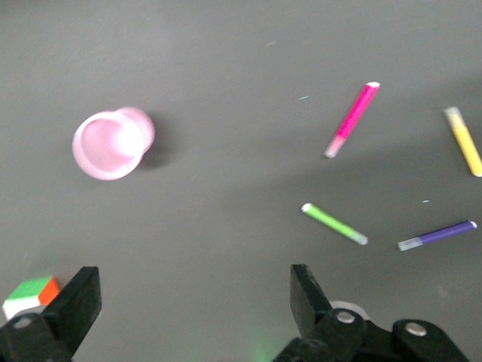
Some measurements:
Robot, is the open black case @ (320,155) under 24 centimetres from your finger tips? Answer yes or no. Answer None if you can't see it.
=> None
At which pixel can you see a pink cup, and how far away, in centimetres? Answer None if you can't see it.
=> (112,144), 52.8 centimetres
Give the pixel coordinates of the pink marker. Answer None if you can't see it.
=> (352,119)
